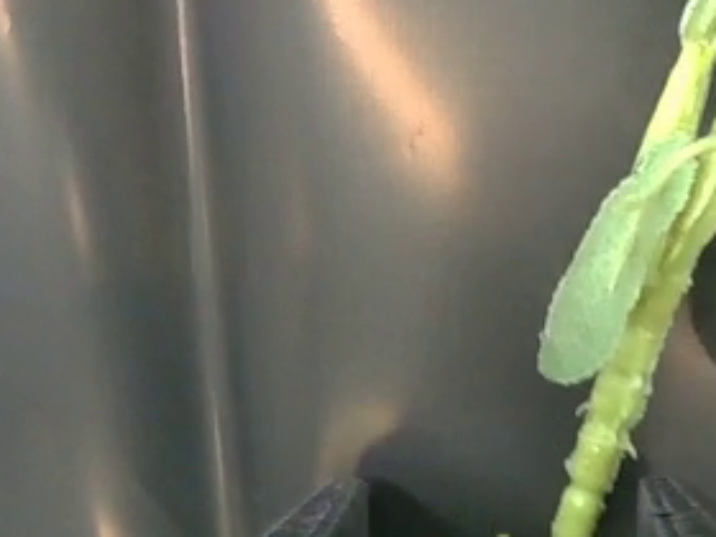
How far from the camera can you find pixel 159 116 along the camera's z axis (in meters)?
0.165

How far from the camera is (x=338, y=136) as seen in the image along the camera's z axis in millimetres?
157

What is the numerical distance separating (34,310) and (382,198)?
0.060m

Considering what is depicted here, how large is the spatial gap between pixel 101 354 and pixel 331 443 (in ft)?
0.132

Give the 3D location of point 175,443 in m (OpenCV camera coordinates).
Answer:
(-0.029, 0.028, 0.167)

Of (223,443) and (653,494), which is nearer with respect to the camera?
(653,494)

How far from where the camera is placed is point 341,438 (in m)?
0.159

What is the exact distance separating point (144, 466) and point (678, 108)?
10.2 centimetres

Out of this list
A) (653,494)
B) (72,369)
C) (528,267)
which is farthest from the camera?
(72,369)

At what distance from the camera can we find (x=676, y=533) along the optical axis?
109 millimetres

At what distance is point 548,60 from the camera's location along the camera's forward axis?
5.85 inches

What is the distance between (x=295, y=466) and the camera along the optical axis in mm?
161

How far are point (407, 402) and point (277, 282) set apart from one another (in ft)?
0.090

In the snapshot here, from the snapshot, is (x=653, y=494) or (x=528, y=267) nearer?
(x=653, y=494)

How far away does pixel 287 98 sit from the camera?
0.523 ft

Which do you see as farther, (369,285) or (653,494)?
(369,285)

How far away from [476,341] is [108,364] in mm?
60

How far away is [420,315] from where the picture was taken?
0.507ft

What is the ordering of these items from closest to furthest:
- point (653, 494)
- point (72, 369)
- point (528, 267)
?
1. point (653, 494)
2. point (528, 267)
3. point (72, 369)

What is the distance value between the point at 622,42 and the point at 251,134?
0.189 ft

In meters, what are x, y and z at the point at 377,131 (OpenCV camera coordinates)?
(0.003, -0.020, 0.156)

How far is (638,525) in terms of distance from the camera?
0.133 m

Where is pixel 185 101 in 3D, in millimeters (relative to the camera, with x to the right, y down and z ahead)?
(-26, -25, 164)
